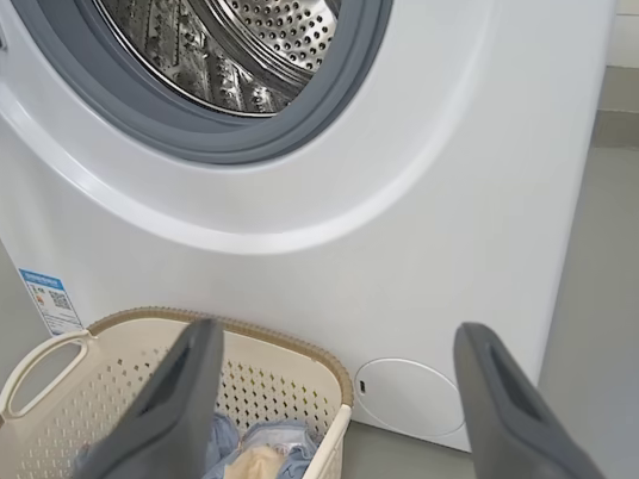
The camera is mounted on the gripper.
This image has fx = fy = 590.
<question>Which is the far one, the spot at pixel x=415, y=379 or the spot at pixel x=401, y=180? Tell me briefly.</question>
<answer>The spot at pixel x=415, y=379, I'd say.</answer>
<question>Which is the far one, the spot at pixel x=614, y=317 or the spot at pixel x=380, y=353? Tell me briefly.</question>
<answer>The spot at pixel x=614, y=317, I'd say.</answer>
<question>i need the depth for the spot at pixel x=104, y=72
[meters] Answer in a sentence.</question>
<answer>The depth is 0.498 meters.</answer>
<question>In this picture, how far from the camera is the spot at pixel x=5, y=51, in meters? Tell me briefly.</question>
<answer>Approximately 0.499 meters.</answer>
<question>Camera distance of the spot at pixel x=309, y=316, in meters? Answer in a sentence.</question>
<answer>I'd estimate 0.517 meters.</answer>
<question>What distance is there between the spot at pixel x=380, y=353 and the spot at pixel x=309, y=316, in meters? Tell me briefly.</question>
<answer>Looks like 0.069 meters.</answer>
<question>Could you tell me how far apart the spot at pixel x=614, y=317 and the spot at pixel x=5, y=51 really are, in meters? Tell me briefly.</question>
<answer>Approximately 0.701 meters.</answer>
